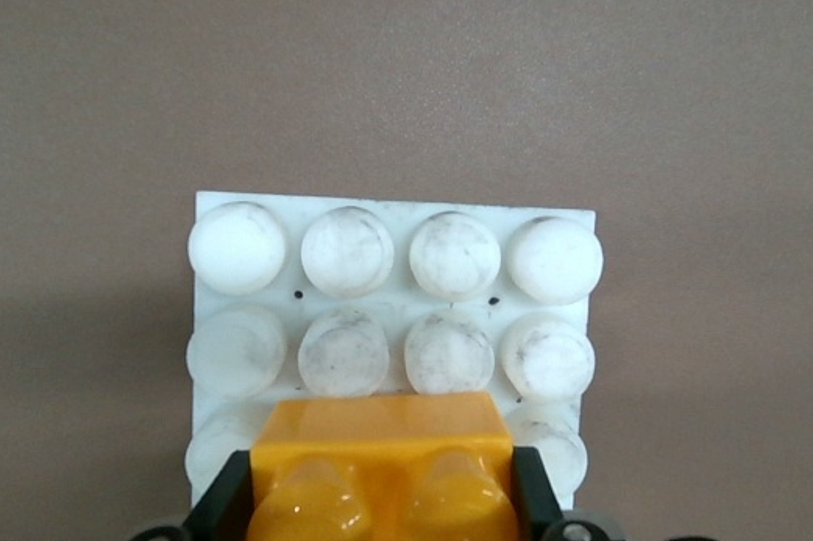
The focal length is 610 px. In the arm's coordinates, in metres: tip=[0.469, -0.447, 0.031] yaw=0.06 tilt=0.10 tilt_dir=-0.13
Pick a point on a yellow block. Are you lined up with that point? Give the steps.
Yellow block: at (384, 496)
Where the gripper would land: (386, 475)
Error right in the picture: about -0.001 m
Error up in the picture: about 0.004 m
Picture right, in the arm's axes = (cos(yaw), sin(yaw)) = (cos(0.06), sin(0.06)) = (0.998, 0.060)
Picture up, in the arm's axes = (-sin(yaw), cos(yaw)) = (-0.060, 0.998)
Move = error right * picture right + error up * picture up = -0.001 * (0.998, 0.060) + 0.004 * (-0.060, 0.998) = (-0.001, 0.004) m
New position = tip + move = (0.469, -0.447) + (-0.001, 0.004) = (0.468, -0.443) m
Distance to move = sqrt((-0.001)^2 + 0.004^2) = 0.004 m
Lined up (within 0.02 m)? 0.004 < 0.02, so yes
